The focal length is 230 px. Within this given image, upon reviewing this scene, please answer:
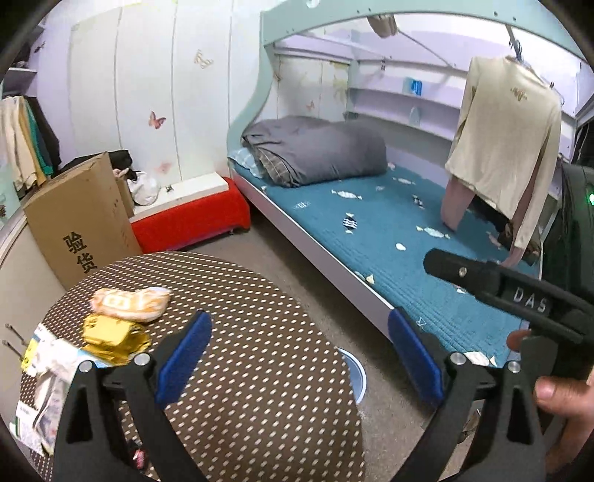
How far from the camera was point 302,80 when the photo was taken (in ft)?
4.87

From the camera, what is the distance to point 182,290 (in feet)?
1.02

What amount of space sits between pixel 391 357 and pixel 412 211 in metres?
0.74

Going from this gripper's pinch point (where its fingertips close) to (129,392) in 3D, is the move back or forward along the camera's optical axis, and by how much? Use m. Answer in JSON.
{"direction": "back", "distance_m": 0.086}

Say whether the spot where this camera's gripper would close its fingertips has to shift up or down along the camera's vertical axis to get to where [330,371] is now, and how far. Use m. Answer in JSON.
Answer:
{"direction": "down", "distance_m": 0.104}

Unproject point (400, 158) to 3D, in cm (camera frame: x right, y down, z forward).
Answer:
(83.8, -73.4, 165.3)

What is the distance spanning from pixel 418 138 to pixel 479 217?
2.505 feet

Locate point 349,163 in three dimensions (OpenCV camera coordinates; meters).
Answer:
(0.310, -0.513, 1.313)

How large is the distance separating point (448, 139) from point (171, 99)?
6.115 ft

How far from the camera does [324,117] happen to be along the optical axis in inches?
70.86

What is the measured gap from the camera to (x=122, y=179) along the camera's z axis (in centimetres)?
96.8

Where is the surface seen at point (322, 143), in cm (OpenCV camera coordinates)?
(13.9, -60.8, 123.3)

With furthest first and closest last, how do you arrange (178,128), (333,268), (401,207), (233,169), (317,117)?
(317,117) > (233,169) > (178,128) > (401,207) > (333,268)

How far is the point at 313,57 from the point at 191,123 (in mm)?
1106

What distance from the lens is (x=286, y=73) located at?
139.1 centimetres

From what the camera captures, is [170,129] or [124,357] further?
[170,129]

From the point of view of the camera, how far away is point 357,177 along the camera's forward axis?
1.43 meters

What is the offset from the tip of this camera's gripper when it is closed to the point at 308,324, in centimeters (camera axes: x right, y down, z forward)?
(1.2, 6.3, 14.5)

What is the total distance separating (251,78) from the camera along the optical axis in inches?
50.88

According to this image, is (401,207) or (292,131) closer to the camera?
(401,207)

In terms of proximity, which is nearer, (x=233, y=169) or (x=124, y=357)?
(x=124, y=357)

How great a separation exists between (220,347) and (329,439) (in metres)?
0.16

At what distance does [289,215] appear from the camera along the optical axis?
41.74 inches

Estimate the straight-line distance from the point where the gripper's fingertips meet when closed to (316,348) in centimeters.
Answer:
14.8

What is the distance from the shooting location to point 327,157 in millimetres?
1238

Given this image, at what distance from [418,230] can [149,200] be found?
1.53 metres

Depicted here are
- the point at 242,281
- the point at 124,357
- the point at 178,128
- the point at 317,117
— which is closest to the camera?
the point at 124,357
